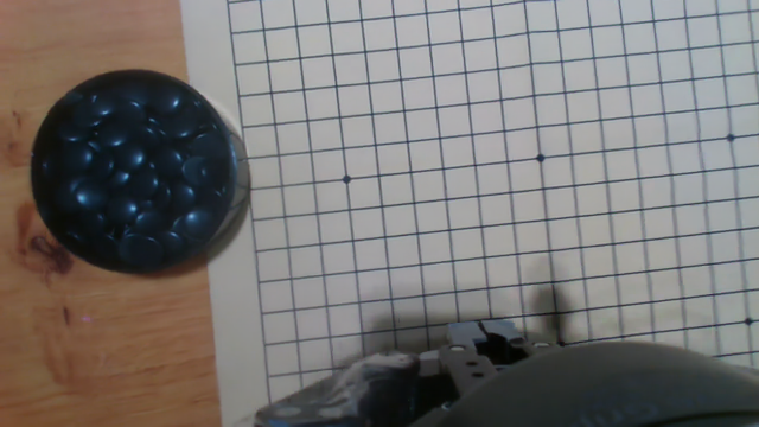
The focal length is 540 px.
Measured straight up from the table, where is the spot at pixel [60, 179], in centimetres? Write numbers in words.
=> four centimetres
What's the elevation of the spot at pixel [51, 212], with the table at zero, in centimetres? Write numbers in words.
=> four centimetres
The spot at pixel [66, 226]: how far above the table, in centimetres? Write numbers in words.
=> four centimetres
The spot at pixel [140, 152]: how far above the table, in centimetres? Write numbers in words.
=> four centimetres
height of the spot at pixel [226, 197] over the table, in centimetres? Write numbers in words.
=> four centimetres
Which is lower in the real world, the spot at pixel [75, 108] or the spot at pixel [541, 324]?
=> the spot at pixel [541, 324]
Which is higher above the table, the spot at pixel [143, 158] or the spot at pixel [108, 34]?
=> the spot at pixel [143, 158]
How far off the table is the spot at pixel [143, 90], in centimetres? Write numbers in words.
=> four centimetres
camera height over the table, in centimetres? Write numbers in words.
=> thirty-nine centimetres
